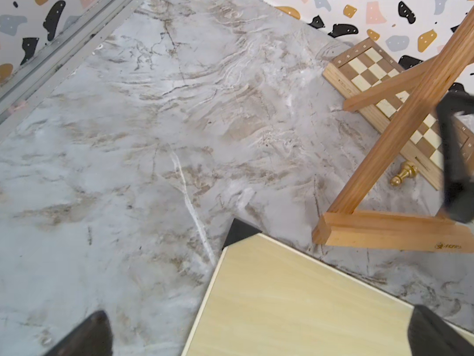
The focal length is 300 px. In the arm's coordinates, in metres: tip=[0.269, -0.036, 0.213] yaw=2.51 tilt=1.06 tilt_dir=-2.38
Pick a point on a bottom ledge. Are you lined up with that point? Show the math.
Bottom ledge: pixel (393, 231)
Where the gripper would land if it went straight down: (192, 344)
Error right in the picture ~ 0.188 m
Error up in the picture ~ 0.093 m
Picture right, in the arm's axes = (cos(yaw), sin(yaw)) = (cos(2.51), sin(2.51)) = (-0.807, 0.590)
Picture up, in the arm's axes = (-sin(yaw), cos(yaw)) = (-0.590, -0.807)
Move = error right * picture right + error up * picture up = 0.188 * (-0.807, 0.590) + 0.093 * (-0.590, -0.807) = (-0.207, 0.036) m
New position = tip + move = (0.269, -0.036) + (-0.207, 0.036) = (0.062, 0.000) m
Length of the move = sqrt((-0.207)**2 + 0.036**2) = 0.210 m
Lined up (within 0.02 m)? 0.210 >= 0.02, so no
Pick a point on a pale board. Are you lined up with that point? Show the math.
Pale board: pixel (301, 337)
Where the gripper would land if it went straight down: (192, 344)
Error right in the picture ~ 0.104 m
Error up in the picture ~ 0.005 m
Picture right, in the arm's axes = (cos(yaw), sin(yaw)) = (cos(2.51), sin(2.51)) = (-0.807, 0.590)
Picture up, in the arm's axes = (-sin(yaw), cos(yaw)) = (-0.590, -0.807)
Move = error right * picture right + error up * picture up = 0.104 * (-0.807, 0.590) + 0.005 * (-0.590, -0.807) = (-0.087, 0.057) m
New position = tip + move = (0.269, -0.036) + (-0.087, 0.057) = (0.182, 0.021) m
Length of the move = sqrt((-0.087)**2 + 0.057**2) = 0.104 m
Lined up (within 0.02 m)? 0.104 >= 0.02, so no
